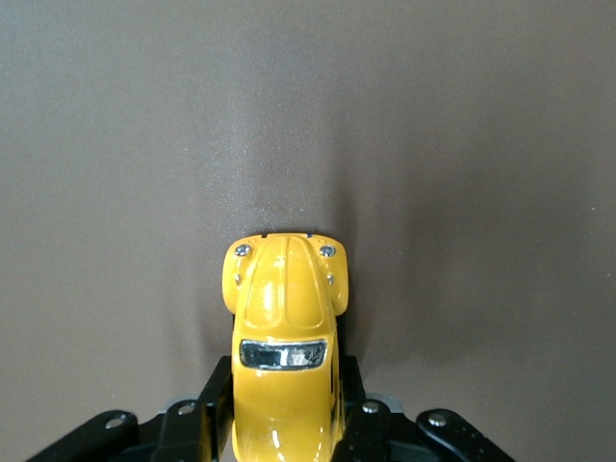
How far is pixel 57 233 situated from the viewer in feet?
0.530

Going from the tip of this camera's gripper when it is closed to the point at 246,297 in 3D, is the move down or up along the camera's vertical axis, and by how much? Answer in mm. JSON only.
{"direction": "up", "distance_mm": 40}

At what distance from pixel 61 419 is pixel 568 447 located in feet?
0.749

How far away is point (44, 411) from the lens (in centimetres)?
17.5

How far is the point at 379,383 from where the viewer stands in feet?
0.524

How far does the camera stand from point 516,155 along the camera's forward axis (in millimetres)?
142

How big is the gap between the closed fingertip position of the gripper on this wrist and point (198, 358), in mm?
40

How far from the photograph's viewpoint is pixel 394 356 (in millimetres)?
157

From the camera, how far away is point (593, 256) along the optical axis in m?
0.145

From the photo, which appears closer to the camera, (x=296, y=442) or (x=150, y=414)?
(x=296, y=442)

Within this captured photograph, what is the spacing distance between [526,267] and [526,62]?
78 millimetres

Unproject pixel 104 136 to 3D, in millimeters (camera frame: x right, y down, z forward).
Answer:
(-86, -41, 154)

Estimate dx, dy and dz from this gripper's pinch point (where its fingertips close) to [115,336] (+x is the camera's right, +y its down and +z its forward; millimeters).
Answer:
(-77, -17, 2)

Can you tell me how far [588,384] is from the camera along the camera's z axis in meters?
0.152

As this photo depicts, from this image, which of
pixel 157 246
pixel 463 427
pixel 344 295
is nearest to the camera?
pixel 463 427

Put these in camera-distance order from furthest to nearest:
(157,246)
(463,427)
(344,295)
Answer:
(157,246) > (344,295) > (463,427)

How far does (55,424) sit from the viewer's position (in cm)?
17.6

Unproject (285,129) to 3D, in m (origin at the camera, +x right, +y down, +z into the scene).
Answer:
(-0.010, -0.042, 0.147)

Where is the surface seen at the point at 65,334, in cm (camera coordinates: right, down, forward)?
(-11.2, 4.5, 16.8)

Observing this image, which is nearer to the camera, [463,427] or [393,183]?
[463,427]

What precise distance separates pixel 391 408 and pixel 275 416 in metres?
0.044

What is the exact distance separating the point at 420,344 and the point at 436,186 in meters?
0.066

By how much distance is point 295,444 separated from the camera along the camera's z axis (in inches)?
4.84

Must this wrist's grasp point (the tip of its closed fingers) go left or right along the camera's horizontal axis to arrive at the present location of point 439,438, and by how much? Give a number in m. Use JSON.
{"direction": "right", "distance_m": 0.045}

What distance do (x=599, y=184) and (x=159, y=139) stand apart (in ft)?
0.569

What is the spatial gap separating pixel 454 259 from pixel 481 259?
0.035ft

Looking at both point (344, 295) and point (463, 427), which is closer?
point (463, 427)
